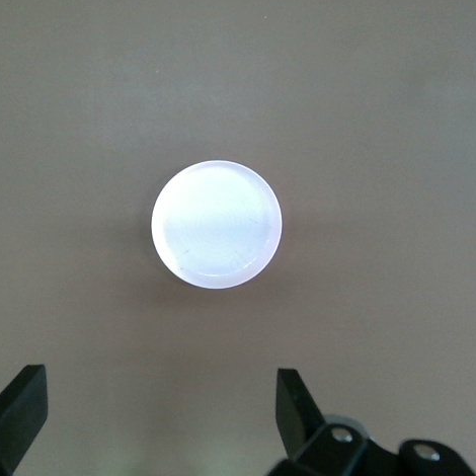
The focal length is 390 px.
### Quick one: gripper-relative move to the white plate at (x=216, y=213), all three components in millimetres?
Right by 51 millimeters, up by 43 millimeters and forward by 408 millimeters.

